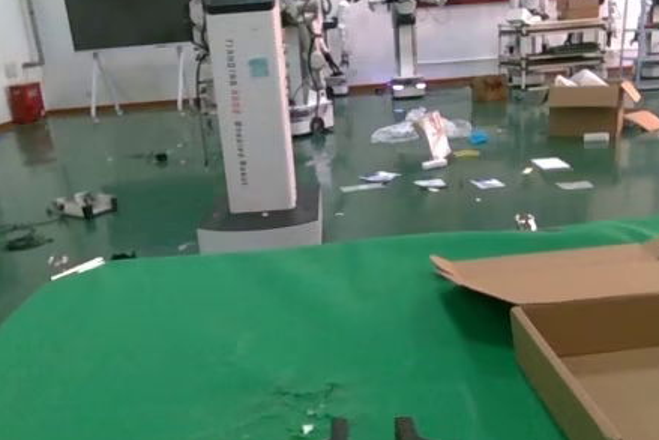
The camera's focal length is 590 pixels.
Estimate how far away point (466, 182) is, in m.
3.527
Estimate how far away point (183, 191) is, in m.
3.964
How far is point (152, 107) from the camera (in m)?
6.599
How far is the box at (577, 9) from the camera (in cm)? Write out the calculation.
Physical size ≈ 39.2 cm
Edge pixels: (557, 9), (599, 9)
Size in pixels = 599 − 557 = 42 px
Distance = focal length × physical size ÷ size in pixels = 590 × 39.2 ÷ 42 = 550.7 cm
